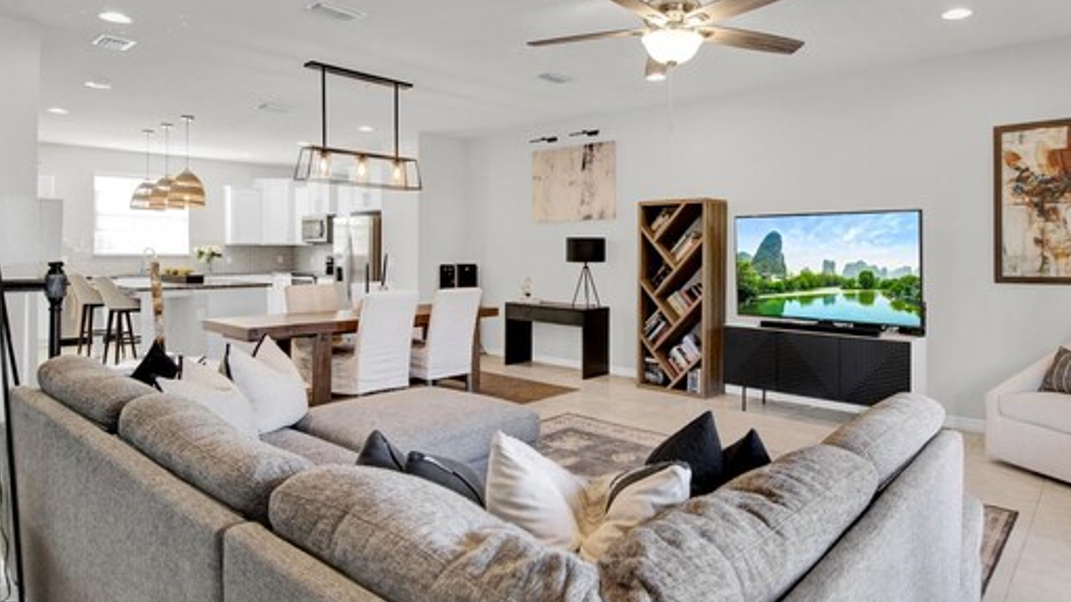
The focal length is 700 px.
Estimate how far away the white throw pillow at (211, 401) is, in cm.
249.6
